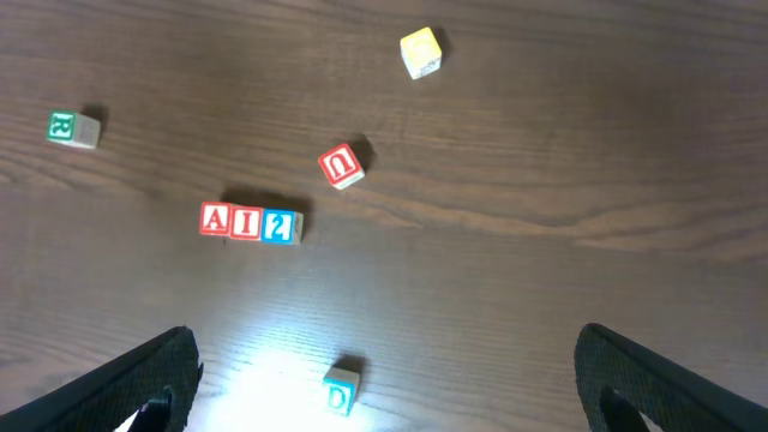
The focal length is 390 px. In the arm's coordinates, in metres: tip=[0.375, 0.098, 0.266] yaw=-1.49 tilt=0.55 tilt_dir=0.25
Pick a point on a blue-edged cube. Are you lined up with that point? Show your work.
Blue-edged cube: at (281, 226)
Going straight down, the gripper lands at: (410, 284)
Error right in the image ≈ -0.117 m
Error up in the image ≈ 0.053 m
Image right, in the arm's axes = (cos(yaw), sin(yaw)) = (cos(-1.49), sin(-1.49)) = (0.081, -0.997)
Image up, in the arm's axes = (-sin(yaw), cos(yaw)) = (0.997, 0.081)
Move = error right × image right + error up × image up = -0.117 × (0.081, -0.997) + 0.053 × (0.997, 0.081) = (0.043, 0.121) m
Target = tip + move = (0.375, 0.098) + (0.043, 0.121) = (0.418, 0.219) m
Length of the move = √(0.043² + 0.121²) = 0.128 m
Lined up (within 0.02 m)? 0.128 ≥ 0.02, so no
